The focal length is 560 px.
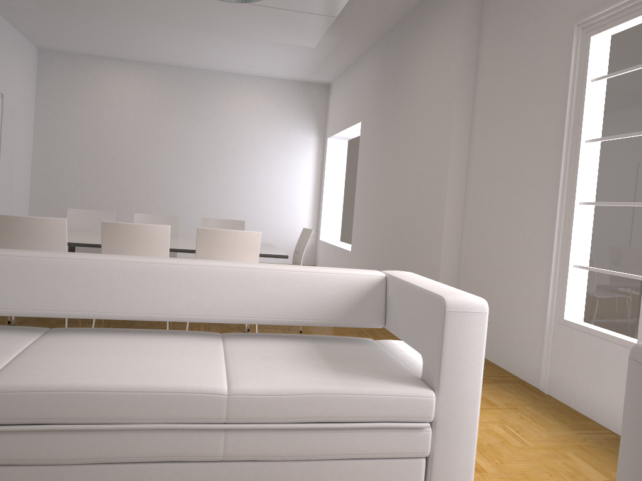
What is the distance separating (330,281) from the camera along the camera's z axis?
8.45 feet

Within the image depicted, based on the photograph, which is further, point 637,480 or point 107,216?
point 107,216

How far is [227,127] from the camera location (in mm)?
10341

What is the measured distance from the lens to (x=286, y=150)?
10586mm

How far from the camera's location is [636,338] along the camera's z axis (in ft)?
10.2

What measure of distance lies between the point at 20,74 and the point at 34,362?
8.40 meters

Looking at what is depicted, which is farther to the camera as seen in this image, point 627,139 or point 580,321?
point 580,321

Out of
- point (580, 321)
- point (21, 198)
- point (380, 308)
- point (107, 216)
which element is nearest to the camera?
point (380, 308)

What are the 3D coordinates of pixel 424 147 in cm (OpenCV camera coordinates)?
(107, -84, 573)

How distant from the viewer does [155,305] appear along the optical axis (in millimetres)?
2395

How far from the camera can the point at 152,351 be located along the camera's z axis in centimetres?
218

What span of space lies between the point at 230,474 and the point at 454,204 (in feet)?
12.4

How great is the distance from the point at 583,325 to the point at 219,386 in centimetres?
254

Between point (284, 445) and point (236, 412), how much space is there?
21 centimetres

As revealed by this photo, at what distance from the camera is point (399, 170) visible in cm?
646

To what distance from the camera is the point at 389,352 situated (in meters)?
2.49

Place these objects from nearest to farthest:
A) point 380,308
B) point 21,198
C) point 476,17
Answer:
point 380,308
point 476,17
point 21,198

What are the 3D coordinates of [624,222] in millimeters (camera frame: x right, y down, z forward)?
(1773, -40, 3244)

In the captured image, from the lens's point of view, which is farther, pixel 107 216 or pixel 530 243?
pixel 107 216

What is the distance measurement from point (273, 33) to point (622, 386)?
576 cm

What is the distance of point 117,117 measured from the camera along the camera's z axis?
9.95 m

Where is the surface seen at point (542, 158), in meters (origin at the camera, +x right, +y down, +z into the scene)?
(1.60, -0.51, 4.00)

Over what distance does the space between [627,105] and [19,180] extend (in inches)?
352
